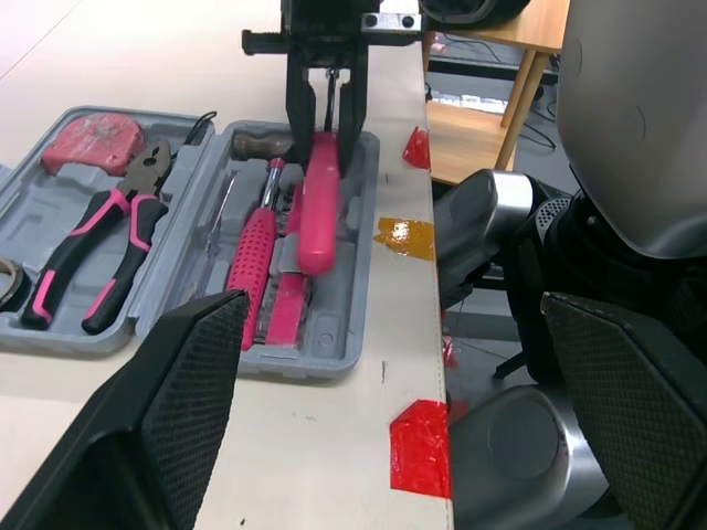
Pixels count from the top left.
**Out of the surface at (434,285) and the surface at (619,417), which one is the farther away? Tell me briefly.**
That's the surface at (434,285).

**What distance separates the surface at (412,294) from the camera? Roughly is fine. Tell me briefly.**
About 0.28 m.

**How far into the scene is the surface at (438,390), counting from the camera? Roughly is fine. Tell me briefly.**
The depth is 0.24 m.

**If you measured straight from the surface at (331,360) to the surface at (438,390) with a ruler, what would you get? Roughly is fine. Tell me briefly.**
I'd say 0.06 m.

